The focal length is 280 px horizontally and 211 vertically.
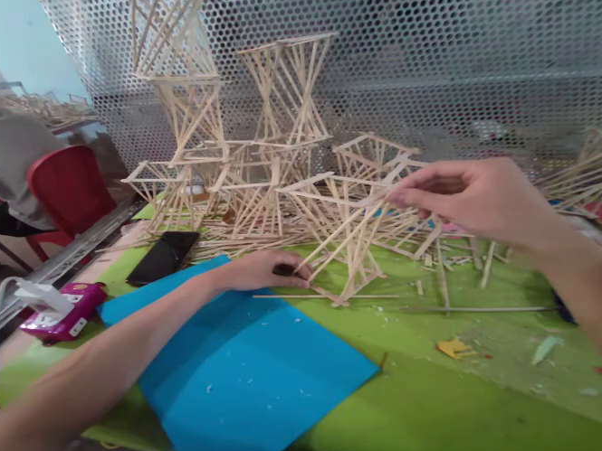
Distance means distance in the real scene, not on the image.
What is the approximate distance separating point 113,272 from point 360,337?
0.392 meters

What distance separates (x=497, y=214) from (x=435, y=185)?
2.92 inches

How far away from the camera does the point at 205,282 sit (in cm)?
33.3

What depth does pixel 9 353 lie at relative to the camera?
0.274 m

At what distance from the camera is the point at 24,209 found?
40.11 inches

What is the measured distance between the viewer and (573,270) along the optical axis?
250 millimetres

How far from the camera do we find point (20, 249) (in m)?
1.752

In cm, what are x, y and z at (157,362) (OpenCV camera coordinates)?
(-15.9, 20.3, 27.5)

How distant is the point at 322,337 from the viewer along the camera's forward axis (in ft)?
1.071

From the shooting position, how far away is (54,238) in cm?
124.5

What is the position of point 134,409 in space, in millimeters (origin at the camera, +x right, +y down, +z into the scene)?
(-167, 248, 237)

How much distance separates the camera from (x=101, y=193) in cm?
147.4

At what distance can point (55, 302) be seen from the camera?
28.5cm

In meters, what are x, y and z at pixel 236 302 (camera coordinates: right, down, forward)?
(-0.087, 0.140, 0.369)

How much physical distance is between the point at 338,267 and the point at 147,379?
0.317 m

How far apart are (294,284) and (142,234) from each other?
342mm

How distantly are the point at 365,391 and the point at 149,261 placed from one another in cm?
80.3
